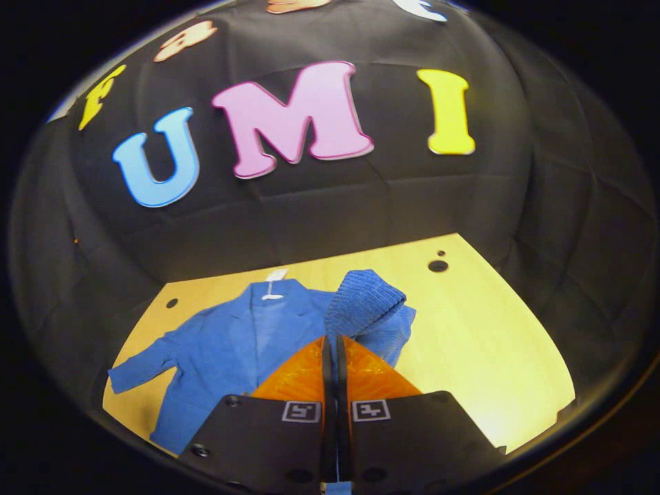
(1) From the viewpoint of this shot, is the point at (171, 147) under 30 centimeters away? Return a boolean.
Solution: false
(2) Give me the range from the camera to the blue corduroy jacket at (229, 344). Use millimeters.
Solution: 405 millimeters
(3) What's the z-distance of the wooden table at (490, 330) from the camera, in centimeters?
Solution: 30.3 centimeters
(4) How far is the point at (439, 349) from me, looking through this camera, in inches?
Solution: 12.1 inches
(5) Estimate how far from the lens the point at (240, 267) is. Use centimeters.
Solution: 71.8 centimeters
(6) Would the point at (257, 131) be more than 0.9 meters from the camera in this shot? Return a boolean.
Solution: false
